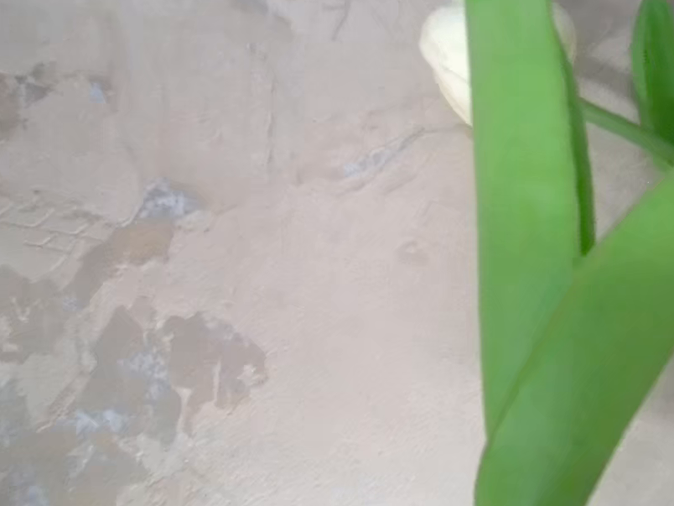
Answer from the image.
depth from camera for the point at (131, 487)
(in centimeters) 20.1 centimeters.
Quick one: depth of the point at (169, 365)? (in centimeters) Somewhere near 20.3 centimeters.
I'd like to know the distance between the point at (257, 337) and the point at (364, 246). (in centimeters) Close to 4.3 centimeters.
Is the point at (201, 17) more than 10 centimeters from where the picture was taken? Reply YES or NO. YES
